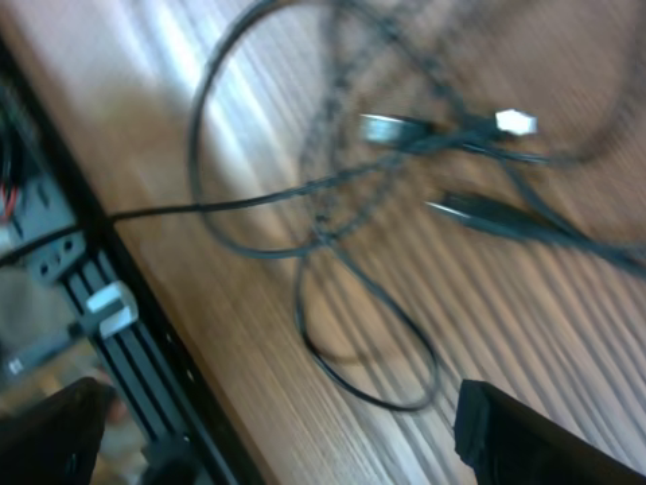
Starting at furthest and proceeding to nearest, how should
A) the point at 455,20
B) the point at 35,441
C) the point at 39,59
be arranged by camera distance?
the point at 39,59 → the point at 455,20 → the point at 35,441

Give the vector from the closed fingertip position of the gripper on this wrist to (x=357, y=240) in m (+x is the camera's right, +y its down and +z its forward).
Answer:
(0.024, -0.036, 0.120)

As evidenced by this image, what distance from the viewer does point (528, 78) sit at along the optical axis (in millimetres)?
172

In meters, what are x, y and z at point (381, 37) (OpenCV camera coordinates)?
(0.025, -0.088, 0.189)

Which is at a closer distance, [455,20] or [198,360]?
[455,20]

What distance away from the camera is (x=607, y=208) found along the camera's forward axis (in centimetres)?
17.3

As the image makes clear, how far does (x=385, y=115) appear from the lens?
19.6cm

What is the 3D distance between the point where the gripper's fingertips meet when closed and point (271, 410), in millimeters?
181

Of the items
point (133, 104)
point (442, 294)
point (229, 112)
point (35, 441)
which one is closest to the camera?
point (35, 441)

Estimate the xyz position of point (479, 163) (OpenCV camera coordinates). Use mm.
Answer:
(64, -33, 186)

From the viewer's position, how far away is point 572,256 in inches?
7.13

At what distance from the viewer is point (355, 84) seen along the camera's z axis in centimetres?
19.8

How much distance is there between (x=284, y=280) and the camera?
23.6 centimetres

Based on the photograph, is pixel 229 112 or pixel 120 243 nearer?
pixel 229 112

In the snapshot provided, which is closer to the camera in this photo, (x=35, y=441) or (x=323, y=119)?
(x=35, y=441)

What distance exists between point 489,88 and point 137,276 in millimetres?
225

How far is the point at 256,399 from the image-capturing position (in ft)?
0.866

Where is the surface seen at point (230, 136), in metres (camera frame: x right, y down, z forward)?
(-0.049, -0.056, 0.229)

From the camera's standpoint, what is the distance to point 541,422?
76 mm

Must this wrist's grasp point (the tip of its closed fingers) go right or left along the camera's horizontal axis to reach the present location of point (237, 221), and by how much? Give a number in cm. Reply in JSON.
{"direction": "left", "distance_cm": 3.9}

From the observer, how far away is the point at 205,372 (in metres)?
0.275

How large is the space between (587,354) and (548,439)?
5.48 inches

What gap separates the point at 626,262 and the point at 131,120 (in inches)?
10.06

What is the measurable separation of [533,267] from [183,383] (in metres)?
0.204

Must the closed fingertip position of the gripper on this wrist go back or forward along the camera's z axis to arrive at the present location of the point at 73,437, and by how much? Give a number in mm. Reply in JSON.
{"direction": "back", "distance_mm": 17}

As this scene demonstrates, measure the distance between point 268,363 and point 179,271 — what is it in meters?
0.078

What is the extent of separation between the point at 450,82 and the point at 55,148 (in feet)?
0.796
